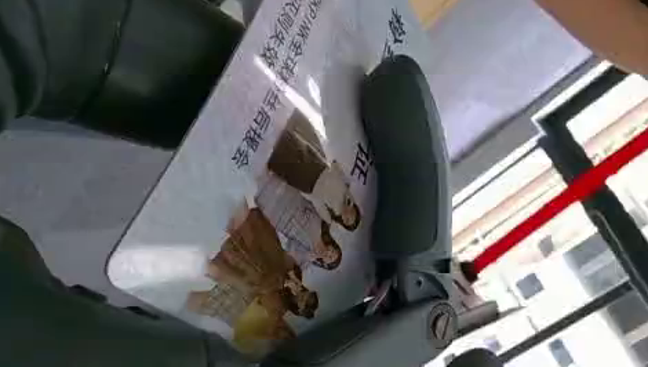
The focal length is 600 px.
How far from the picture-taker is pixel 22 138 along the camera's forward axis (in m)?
1.699

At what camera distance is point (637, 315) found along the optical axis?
9.869 feet

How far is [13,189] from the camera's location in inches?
72.92

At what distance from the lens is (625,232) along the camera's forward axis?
9.802 feet

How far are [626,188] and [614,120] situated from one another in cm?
42.6

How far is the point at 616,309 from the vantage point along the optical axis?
3080 millimetres

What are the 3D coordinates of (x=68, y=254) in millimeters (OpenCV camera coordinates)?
(-928, 265, 2309)

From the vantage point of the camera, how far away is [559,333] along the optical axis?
325.5cm

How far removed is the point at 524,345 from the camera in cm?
336.8

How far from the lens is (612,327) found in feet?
10.108

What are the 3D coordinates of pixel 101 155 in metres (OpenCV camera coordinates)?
(-0.667, -0.083, 1.914)

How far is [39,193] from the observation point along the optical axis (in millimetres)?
1926

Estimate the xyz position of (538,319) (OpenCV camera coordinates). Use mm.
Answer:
(1258, 796, 3339)

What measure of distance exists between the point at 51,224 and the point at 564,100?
2.620 metres
